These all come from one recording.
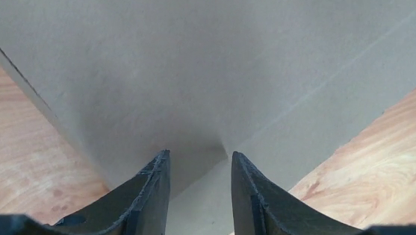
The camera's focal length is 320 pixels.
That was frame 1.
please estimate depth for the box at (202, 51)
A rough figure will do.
6 inches.
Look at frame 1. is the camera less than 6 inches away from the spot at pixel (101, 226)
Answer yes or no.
Yes.
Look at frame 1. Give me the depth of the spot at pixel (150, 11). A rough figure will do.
6 inches.
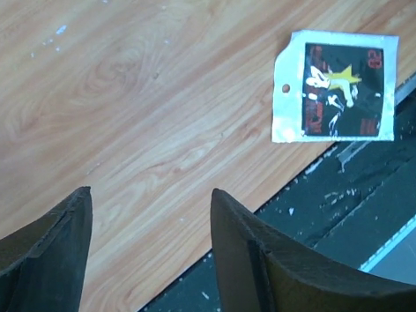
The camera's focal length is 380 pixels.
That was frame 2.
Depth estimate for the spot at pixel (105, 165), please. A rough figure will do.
11 inches.
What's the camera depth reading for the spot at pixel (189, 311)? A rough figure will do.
13 inches.
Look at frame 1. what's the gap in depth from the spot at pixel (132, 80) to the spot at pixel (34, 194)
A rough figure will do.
2 inches.
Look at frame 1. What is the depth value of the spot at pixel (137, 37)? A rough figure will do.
6 inches.
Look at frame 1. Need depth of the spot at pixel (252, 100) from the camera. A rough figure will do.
7 inches.
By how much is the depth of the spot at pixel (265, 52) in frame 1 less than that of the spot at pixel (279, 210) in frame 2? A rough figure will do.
7 inches.
